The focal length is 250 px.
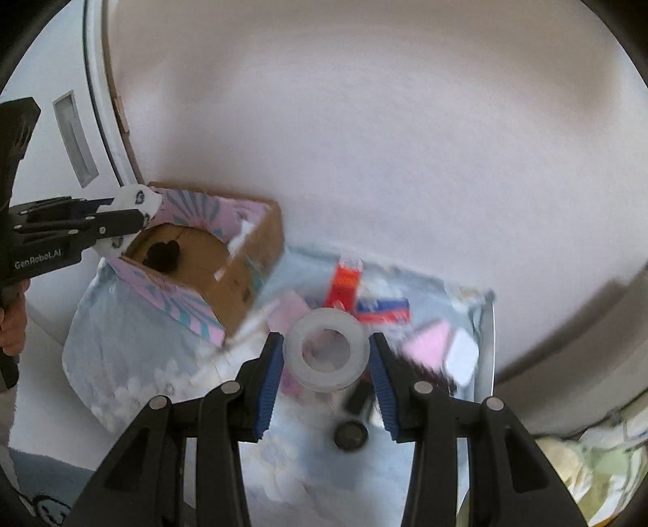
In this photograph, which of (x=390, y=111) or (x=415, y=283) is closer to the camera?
(x=390, y=111)

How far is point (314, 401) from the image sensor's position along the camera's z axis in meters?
0.262

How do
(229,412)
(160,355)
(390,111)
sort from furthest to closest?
(160,355) → (390,111) → (229,412)

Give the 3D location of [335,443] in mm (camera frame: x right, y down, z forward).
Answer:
(14, 189, 230)

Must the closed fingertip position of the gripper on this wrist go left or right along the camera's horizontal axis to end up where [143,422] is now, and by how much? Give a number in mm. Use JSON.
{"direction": "left", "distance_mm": 56}

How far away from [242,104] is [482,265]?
38.2 cm

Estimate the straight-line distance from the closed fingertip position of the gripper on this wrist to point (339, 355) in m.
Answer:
0.012

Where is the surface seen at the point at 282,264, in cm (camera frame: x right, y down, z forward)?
(-6.5, -1.5, 39.1)

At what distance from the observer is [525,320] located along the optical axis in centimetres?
32.2

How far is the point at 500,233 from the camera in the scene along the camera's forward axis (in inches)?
9.79

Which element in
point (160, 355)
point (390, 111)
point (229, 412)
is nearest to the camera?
point (229, 412)

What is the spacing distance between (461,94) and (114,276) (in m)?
0.618

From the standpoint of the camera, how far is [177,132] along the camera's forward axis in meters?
0.305

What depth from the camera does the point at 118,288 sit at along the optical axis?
1.160 feet

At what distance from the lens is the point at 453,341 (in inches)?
10.52

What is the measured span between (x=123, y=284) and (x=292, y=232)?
34.4 cm

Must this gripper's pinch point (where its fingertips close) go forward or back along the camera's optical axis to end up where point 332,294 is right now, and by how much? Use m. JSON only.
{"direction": "forward", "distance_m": 0.177}

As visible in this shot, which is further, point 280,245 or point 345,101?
point 280,245

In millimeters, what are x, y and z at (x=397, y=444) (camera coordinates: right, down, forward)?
(85, 196, 226)

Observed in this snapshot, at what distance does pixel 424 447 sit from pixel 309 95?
29.8cm

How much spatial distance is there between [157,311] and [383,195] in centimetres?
37.5

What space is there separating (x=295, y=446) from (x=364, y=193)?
30.9 centimetres

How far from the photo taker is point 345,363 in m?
0.117

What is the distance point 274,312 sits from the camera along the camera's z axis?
1.095 ft

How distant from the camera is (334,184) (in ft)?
0.976

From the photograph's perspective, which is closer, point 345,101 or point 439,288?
point 345,101

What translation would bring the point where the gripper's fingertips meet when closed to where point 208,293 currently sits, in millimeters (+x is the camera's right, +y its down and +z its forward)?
(-120, -15, 111)
